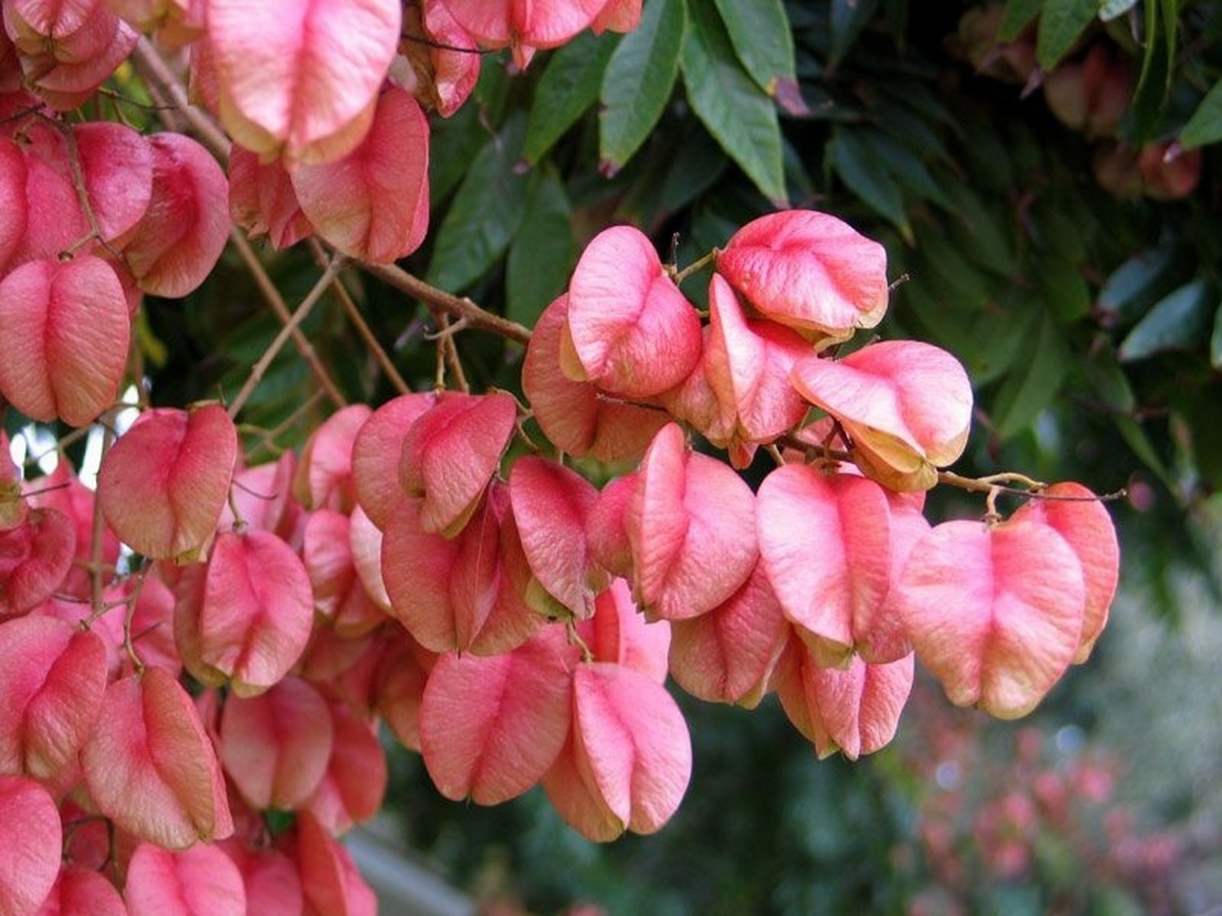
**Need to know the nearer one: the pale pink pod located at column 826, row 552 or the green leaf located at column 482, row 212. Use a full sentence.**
Between the pale pink pod located at column 826, row 552 and the green leaf located at column 482, row 212, the one closer to the camera is the pale pink pod.

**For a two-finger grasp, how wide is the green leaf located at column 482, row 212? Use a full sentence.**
From the image, the width of the green leaf located at column 482, row 212 is estimated at 0.8 in.

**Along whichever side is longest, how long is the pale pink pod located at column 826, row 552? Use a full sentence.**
The longest side of the pale pink pod located at column 826, row 552 is approximately 1.6 in.

